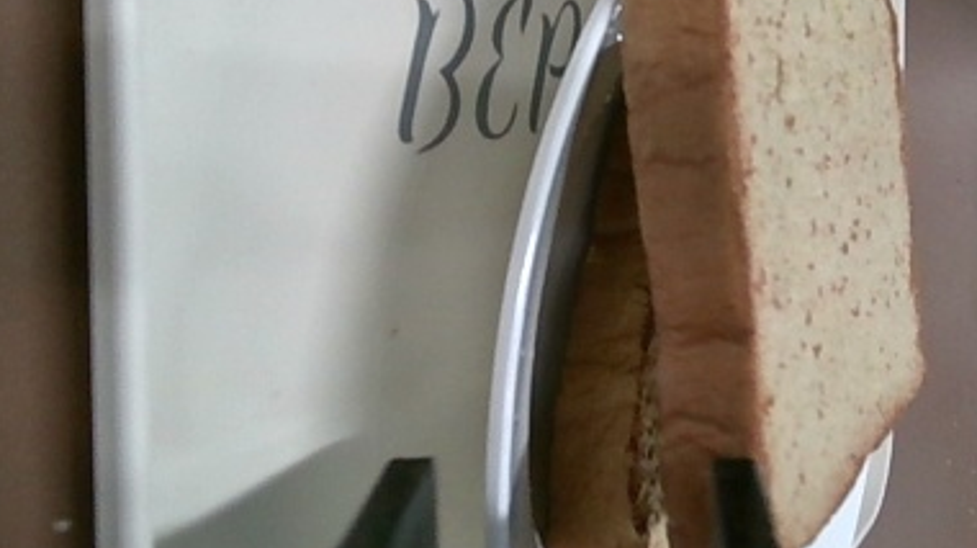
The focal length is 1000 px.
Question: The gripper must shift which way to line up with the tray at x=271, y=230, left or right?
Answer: Left

